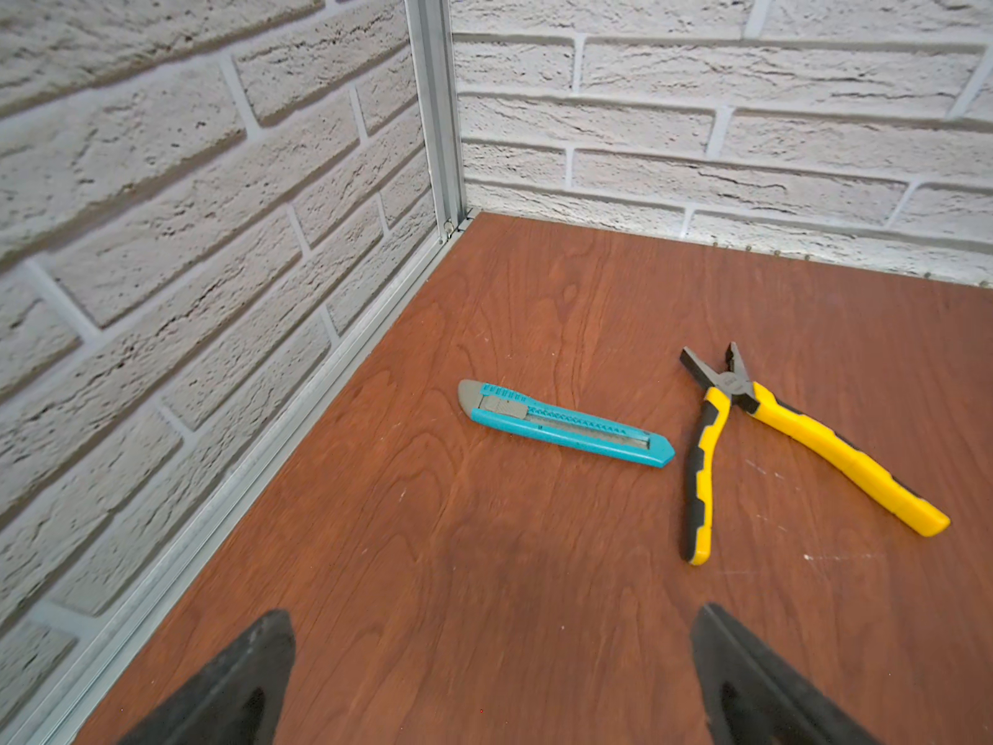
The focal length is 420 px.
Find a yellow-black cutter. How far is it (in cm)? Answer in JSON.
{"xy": [730, 389], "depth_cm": 30.5}
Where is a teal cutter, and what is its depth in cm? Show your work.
Location: (499, 407)
Endpoints: (458, 396), (672, 457)
Apparent size = sqrt((672 - 458)^2 + (457 - 396)^2) = 223 px
Real size ≈ 15.7 cm
Depth = focal length * real size / apparent size = 420 * 15.7 / 223 = 29.6 cm
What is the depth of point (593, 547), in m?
0.254
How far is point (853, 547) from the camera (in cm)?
24.7
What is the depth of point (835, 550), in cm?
24.6
